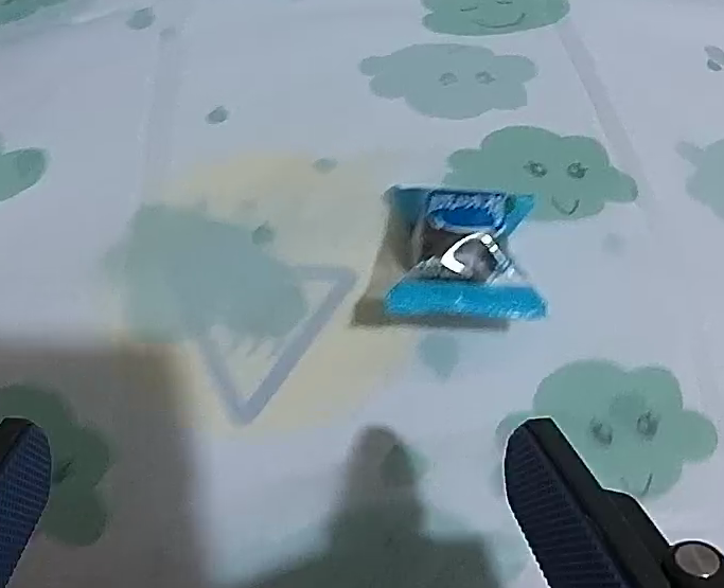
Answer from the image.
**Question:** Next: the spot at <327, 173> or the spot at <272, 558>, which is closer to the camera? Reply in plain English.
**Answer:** Weighing the spot at <327, 173> against the spot at <272, 558> for camera distance, the nearer is the spot at <272, 558>.

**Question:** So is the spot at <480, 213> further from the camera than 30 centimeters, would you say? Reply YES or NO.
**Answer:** NO

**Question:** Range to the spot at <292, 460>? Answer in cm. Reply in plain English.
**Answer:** The spot at <292, 460> is at a depth of 16.6 centimeters.

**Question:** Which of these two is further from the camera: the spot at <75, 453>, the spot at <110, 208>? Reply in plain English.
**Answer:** As for the spot at <75, 453> and the spot at <110, 208>, the farther away is the spot at <110, 208>.

